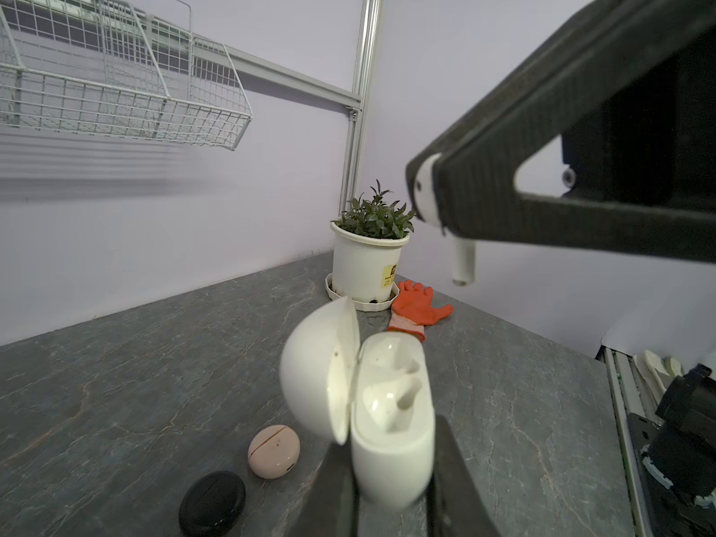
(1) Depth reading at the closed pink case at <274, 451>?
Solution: 0.310 m.
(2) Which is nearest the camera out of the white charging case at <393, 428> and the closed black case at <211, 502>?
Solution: That's the white charging case.
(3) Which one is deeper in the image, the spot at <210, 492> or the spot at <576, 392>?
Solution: It's the spot at <576, 392>.
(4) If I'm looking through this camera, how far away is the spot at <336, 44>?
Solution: It's roughly 0.716 m from the lens.
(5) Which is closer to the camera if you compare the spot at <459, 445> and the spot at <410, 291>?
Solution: Should be the spot at <459, 445>.
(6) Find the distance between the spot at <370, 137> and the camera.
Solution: 0.852 m or so.
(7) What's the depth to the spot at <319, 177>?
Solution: About 0.821 m.
